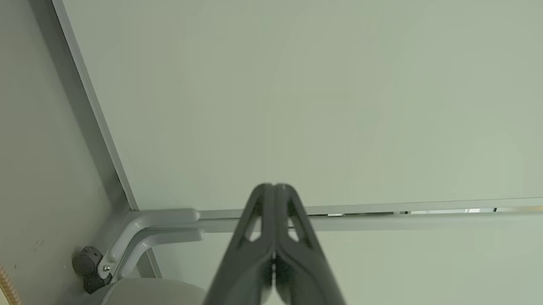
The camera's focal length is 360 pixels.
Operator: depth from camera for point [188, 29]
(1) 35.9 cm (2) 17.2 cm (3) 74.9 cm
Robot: 3
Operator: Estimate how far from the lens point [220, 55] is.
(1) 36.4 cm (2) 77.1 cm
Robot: 2
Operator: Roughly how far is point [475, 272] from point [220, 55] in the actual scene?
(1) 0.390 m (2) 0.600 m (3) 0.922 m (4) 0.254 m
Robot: 3
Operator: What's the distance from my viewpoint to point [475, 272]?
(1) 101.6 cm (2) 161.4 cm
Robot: 1
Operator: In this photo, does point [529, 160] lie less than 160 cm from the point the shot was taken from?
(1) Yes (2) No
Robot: 1
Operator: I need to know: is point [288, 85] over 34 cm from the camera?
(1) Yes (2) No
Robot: 1
